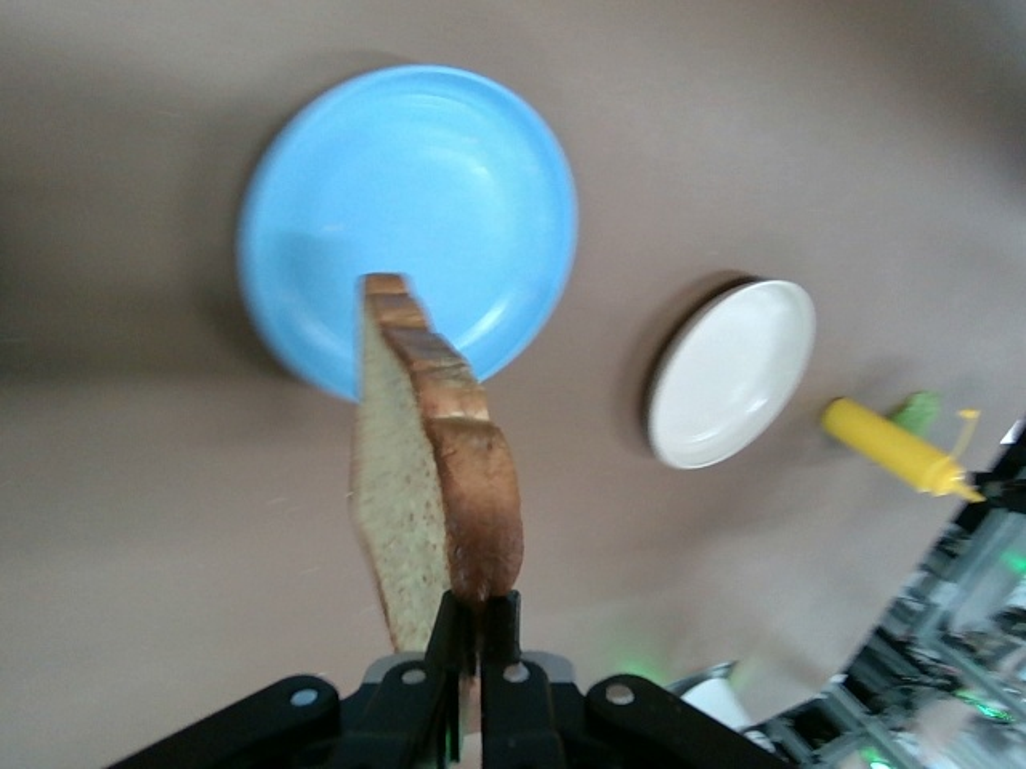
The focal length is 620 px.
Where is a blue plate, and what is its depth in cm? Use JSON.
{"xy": [419, 172], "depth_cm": 35.3}
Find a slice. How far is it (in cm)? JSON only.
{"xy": [436, 497], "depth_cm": 15.3}
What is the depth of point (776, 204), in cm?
52.5
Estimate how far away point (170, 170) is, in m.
0.301
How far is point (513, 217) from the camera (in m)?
0.396
